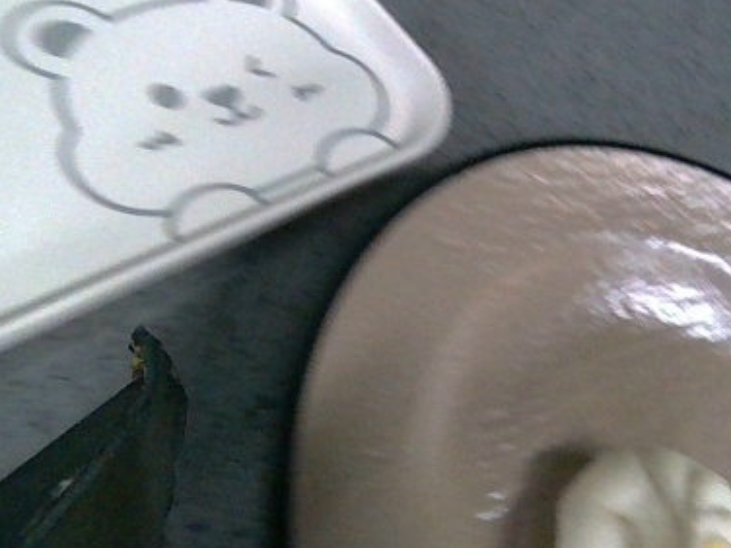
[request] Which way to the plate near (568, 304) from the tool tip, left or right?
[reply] Should be right.
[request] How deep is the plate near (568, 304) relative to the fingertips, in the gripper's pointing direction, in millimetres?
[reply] 105 millimetres in the pointing direction.
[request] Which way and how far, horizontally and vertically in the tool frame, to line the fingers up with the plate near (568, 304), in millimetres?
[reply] Move 31 millimetres right and 61 millimetres down.
